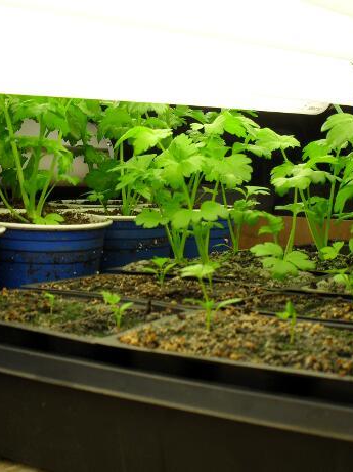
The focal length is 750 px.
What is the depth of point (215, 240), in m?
0.716
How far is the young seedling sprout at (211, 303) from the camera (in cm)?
33.3
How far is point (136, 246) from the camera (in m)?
0.632
